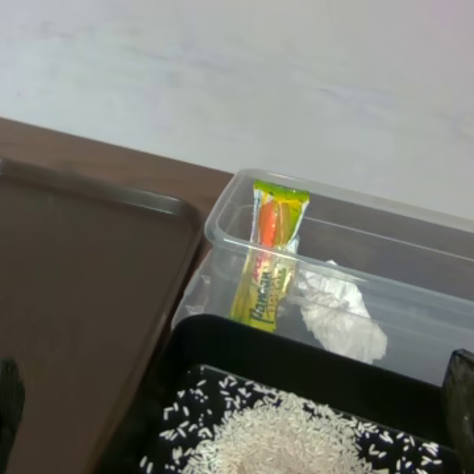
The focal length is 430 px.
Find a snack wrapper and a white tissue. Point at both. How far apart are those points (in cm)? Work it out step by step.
Snack wrapper: pixel (282, 203), depth ≈ 34.9 cm
White tissue: pixel (337, 317), depth ≈ 32.8 cm
Difference across the image ≈ 9.8 cm
Depth difference = 34.9 - 32.8 = 2.1 cm
Straight-line distance = √(difference across the image² + depth difference²) = √(9.8² + 2.1²) = 10.0 cm
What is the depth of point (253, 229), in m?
0.351
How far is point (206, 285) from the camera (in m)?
0.371
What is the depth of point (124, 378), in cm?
28.9
